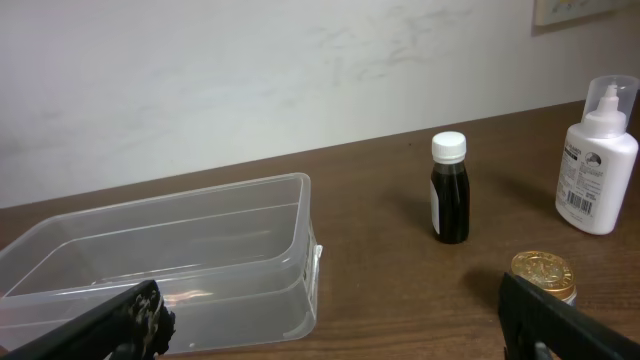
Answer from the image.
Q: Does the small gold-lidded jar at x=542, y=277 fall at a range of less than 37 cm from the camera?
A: yes
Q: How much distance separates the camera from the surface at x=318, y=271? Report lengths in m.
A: 0.345 m
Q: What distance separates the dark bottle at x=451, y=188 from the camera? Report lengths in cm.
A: 30.9 cm
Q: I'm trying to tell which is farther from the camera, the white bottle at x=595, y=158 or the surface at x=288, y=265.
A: the white bottle at x=595, y=158
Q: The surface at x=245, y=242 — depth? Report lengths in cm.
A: 37.4 cm
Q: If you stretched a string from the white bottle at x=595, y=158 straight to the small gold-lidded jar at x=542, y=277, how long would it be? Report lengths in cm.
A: 13.0 cm
